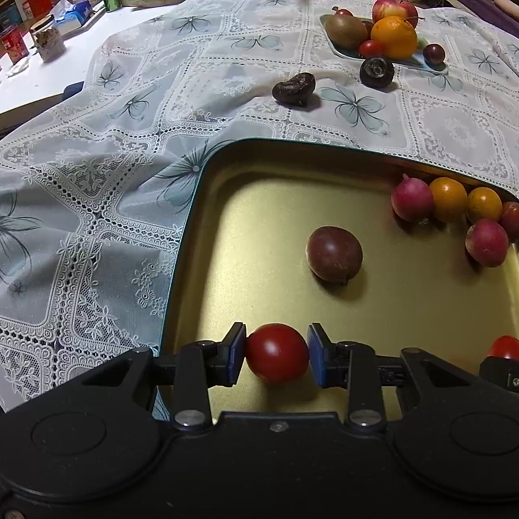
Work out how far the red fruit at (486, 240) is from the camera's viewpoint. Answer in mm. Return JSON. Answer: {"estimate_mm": 201}
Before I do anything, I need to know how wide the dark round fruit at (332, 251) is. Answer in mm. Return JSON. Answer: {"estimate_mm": 39}
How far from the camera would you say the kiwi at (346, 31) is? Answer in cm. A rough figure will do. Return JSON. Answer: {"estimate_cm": 31}
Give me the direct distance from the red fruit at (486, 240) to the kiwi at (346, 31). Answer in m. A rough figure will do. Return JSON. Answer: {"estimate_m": 0.32}
